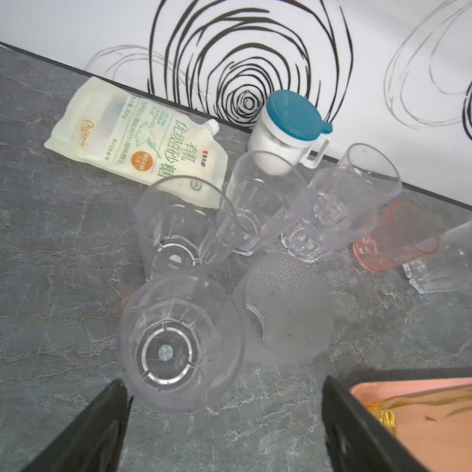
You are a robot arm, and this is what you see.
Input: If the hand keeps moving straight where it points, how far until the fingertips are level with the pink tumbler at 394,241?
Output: Roughly 0.229 metres.
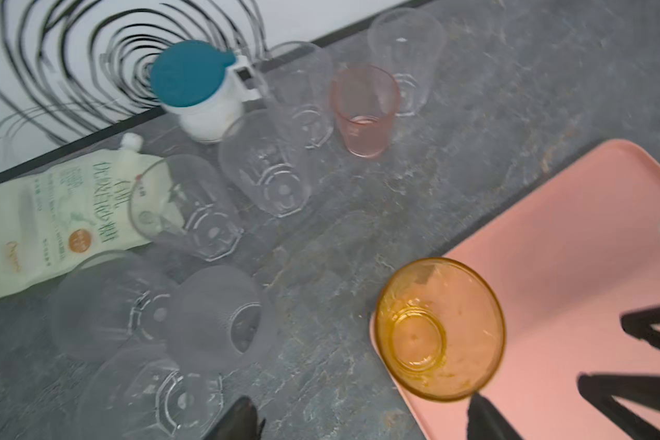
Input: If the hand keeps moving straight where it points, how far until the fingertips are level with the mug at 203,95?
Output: Roughly 0.332 metres.
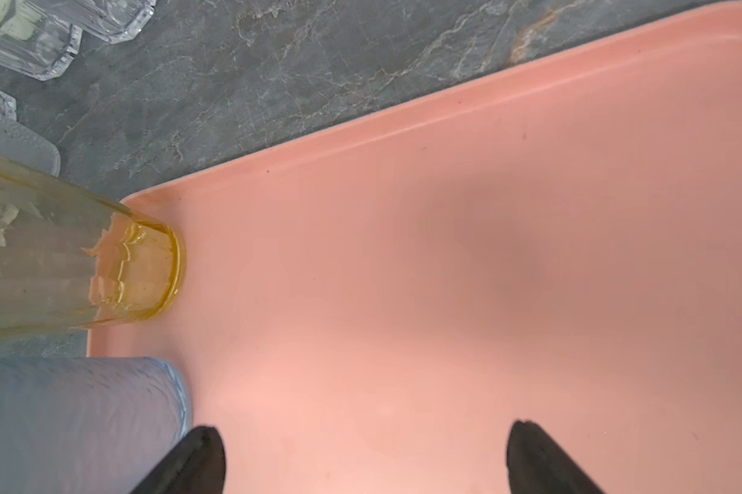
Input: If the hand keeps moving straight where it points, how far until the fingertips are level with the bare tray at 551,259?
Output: Roughly 0.085 metres.
